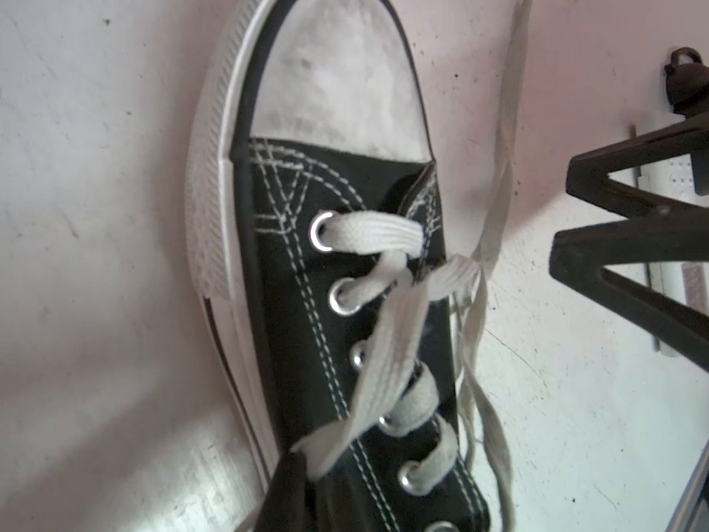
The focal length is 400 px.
1. For this image, is the point at [601, 385] less than 50 cm away from the camera? Write 1 for yes and 0 for no.
1
2. Compute the depth of the point at [394, 124] in camera coordinates. Measure in cm.
12.0 cm
3. what's the real distance the point at [238, 519] to the point at [76, 294]
Measure in cm.
8.2 cm
4. please estimate depth for the point at [266, 130]
Measure in cm.
9.3 cm
5. Is the point at [76, 294] more in the foreground than the point at [238, 519]? Write 1 for yes and 0 for no.
1
6. From where this photo was taken, how far away is the point at [391, 29], in cm?
12.0 cm
